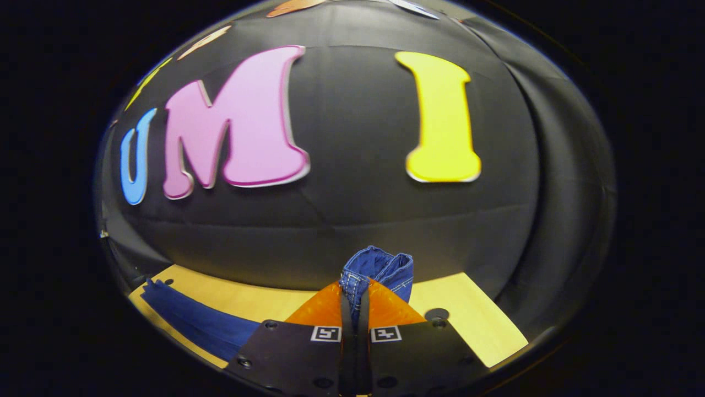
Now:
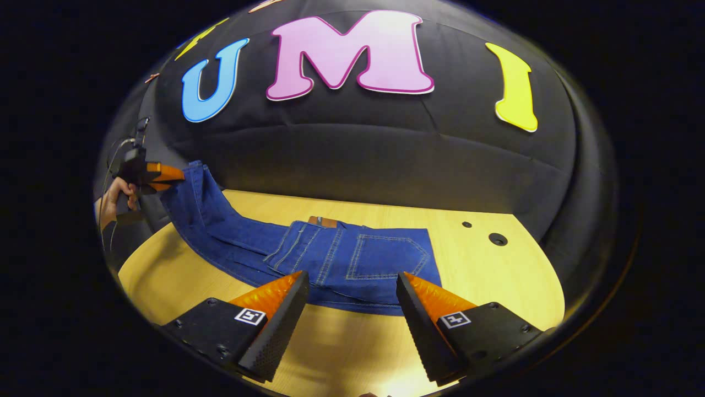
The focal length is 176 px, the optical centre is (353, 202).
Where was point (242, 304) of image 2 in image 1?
on the gripper
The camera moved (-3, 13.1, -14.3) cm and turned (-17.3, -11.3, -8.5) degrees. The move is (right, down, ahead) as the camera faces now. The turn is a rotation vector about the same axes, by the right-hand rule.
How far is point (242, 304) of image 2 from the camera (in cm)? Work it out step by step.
In image 1: it moves with the camera, so can't triangulate
Depth by eye ≈ 7.8 cm
